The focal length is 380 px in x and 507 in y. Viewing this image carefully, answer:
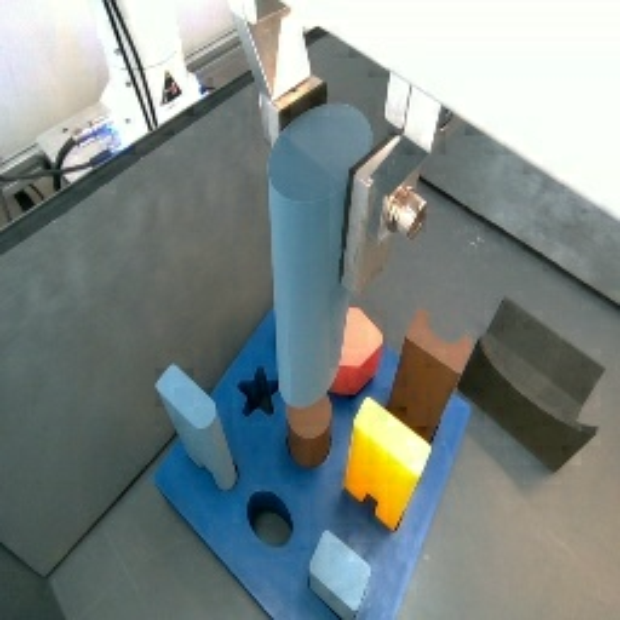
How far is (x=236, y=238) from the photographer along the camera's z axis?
0.465 metres

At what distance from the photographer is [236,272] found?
0.465m

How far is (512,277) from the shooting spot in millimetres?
536

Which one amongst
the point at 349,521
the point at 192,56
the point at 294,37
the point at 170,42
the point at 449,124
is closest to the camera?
the point at 449,124

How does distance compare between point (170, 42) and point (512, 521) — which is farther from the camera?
point (170, 42)

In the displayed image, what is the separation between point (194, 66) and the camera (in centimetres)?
83.7

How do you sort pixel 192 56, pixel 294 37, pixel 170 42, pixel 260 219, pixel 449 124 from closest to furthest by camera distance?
pixel 449 124
pixel 294 37
pixel 260 219
pixel 170 42
pixel 192 56

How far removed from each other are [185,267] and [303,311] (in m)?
0.311

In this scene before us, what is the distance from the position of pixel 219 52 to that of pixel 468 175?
60.4cm

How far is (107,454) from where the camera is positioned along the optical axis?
38.7cm

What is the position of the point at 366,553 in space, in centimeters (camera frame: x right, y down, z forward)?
(5.5, 15.6, 32.5)

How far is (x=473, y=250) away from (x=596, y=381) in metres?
0.203

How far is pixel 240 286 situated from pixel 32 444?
24.2 centimetres

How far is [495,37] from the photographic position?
0.062 meters

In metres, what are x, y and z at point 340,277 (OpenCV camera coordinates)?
(0.014, -0.010, 0.145)

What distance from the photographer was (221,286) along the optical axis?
1.492ft

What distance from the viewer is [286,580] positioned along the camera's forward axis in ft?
1.037

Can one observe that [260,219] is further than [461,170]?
No

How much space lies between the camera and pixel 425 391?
32.7cm

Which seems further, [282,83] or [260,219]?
[260,219]

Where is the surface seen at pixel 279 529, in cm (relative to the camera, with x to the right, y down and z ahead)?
(-2.3, 16.1, 37.6)

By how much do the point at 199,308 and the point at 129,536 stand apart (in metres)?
0.192

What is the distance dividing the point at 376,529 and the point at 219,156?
1.146ft
